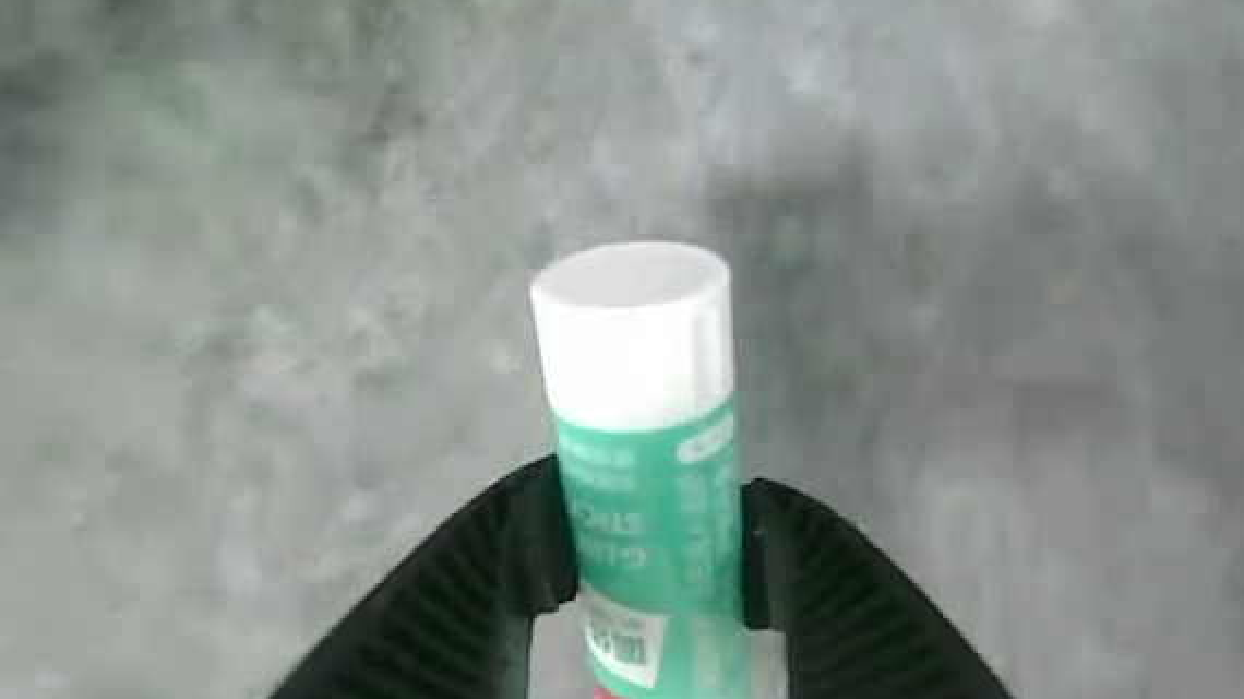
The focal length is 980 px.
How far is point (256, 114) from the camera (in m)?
0.123
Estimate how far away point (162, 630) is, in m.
0.164
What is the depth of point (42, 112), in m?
0.124
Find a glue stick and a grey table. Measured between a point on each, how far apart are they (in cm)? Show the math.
Glue stick: at (638, 451), depth ≈ 11.0 cm
Grey table: at (1048, 77), depth ≈ 11.7 cm
Gap across the image ≈ 6.5 cm
Depth gap = 11.7 - 11.0 = 0.7 cm
Straight-line distance = √(gap across the image² + depth gap²) = √(6.5² + 0.7²) = 6.5 cm
